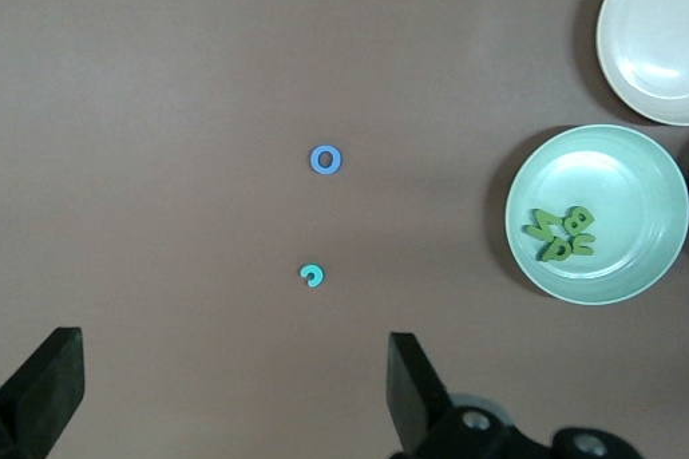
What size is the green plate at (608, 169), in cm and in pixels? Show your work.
Physical size ≈ 19.7 cm
Edges: (532, 280), (662, 150)
Apparent size = √((662 - 532)² + (280 - 150)²) = 184 px
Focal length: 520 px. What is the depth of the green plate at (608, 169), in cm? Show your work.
Distance = focal length · physical size / apparent size = 520 · 19.7 / 184 = 55.7 cm
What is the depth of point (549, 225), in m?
0.577
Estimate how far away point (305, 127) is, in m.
0.578
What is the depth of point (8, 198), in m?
0.585
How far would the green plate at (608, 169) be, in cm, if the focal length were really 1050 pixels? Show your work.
Distance = focal length · physical size / apparent size = 1050 · 19.7 / 184 = 112.4 cm
